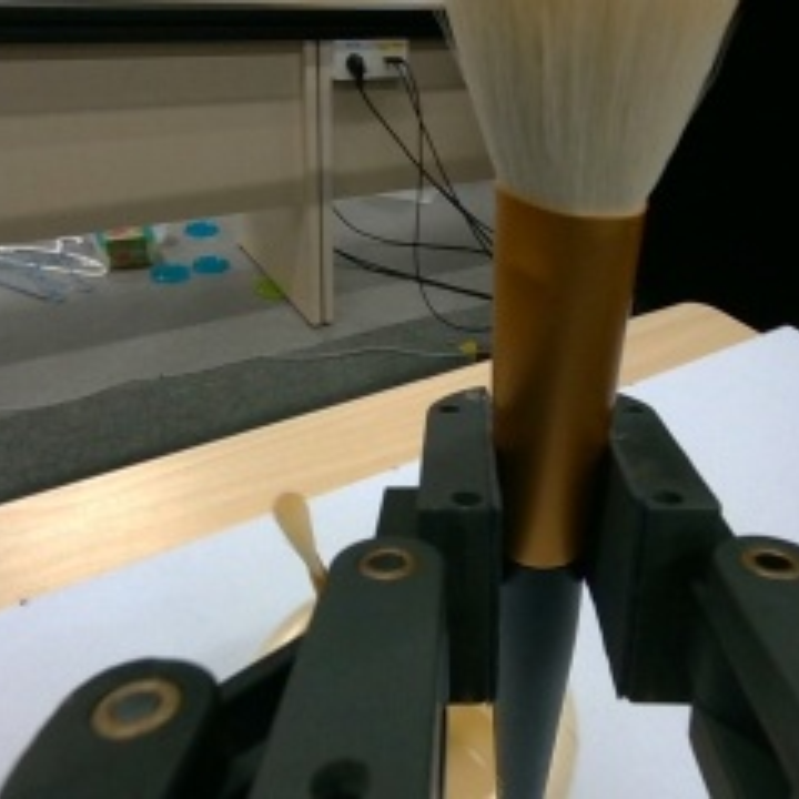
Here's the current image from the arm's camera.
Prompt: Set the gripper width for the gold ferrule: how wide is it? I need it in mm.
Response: 14mm

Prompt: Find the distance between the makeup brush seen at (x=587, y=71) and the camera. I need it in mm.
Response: 65mm

